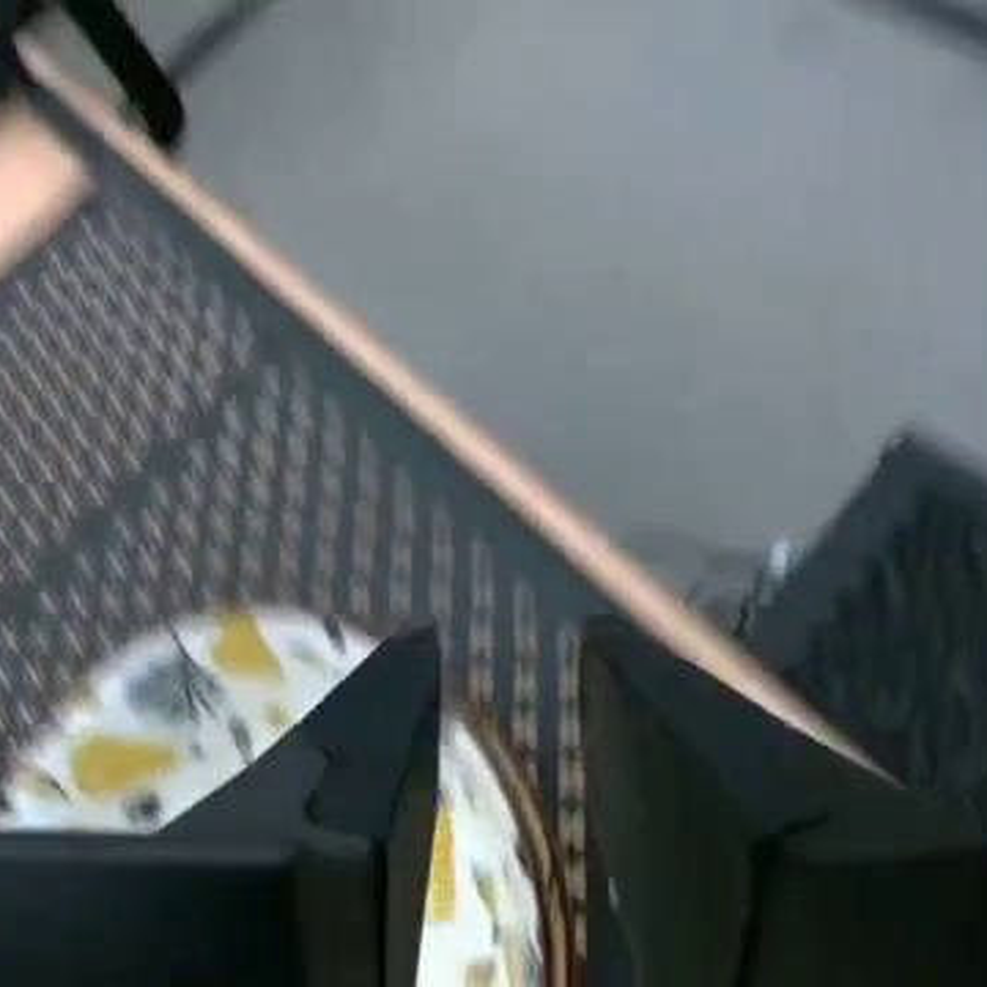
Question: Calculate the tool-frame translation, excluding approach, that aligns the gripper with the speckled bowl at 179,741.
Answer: Move the gripper 7 cm to the left and 9 cm down.

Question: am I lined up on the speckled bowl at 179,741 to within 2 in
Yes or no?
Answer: no

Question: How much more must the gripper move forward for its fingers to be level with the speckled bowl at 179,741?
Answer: Estimated 10 cm.

